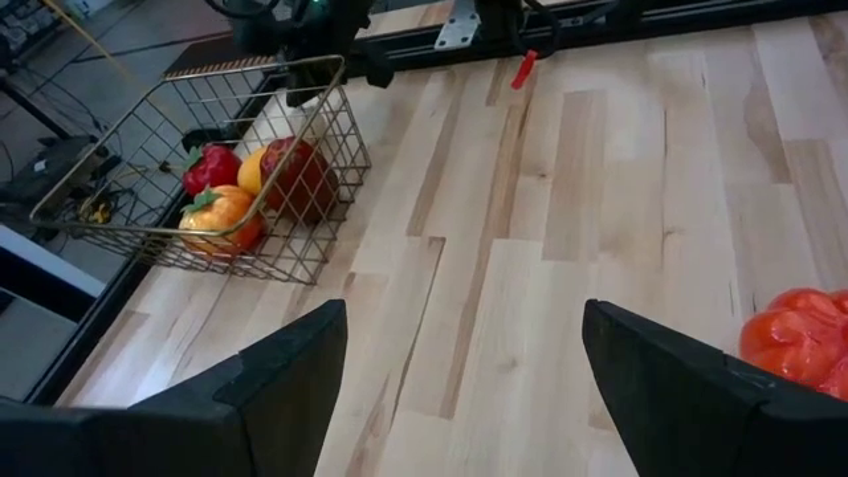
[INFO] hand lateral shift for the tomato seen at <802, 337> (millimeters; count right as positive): +178
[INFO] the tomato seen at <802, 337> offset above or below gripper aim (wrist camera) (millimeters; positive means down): +62
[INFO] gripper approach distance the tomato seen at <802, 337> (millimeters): 89
